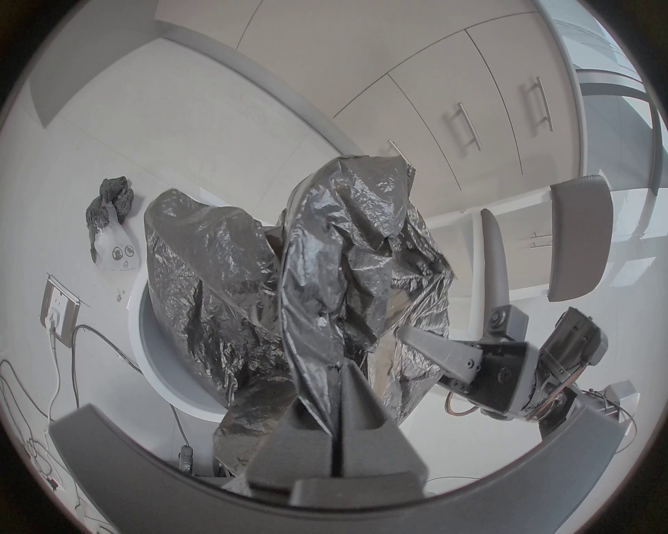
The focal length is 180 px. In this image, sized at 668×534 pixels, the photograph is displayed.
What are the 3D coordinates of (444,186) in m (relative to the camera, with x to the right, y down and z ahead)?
(0.396, -0.290, 0.552)

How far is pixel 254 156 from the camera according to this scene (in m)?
0.425

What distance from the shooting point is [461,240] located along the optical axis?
18.00 inches

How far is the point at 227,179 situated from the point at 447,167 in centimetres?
65.1

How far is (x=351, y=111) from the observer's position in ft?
1.380

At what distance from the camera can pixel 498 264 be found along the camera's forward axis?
9.25 inches

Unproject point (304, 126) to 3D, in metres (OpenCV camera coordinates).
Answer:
(-0.104, -0.499, 0.535)

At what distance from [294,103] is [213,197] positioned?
43.9cm

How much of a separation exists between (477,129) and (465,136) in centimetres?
4.1

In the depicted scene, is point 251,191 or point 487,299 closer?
point 487,299

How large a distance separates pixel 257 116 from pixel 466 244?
29.04 inches

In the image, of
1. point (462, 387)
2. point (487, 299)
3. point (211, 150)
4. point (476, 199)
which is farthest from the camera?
point (476, 199)

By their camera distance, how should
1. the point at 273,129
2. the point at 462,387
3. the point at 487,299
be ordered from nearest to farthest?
the point at 462,387 < the point at 487,299 < the point at 273,129

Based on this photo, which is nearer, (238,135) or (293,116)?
(238,135)

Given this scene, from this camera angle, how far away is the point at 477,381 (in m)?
0.098

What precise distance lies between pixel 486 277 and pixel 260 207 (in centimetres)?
50.4

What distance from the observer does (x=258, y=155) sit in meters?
0.432

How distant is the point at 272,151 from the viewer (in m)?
0.459

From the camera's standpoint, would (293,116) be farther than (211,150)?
Yes

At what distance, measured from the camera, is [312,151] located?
1.808ft

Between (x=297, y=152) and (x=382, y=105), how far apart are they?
0.294 m

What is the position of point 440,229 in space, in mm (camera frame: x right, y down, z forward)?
(312, -111, 474)

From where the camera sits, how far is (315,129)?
563mm
